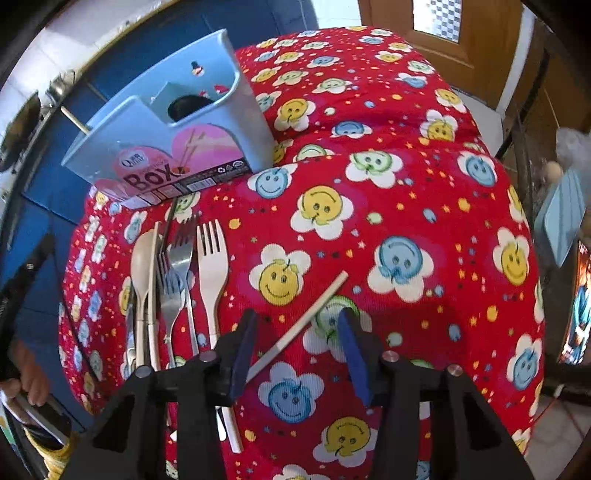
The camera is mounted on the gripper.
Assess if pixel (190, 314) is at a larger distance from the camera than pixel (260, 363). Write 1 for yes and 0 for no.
1
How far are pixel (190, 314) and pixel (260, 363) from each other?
0.064 m
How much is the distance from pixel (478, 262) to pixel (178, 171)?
0.227 m
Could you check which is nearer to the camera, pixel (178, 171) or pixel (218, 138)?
pixel (218, 138)
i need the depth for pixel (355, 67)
0.184 m
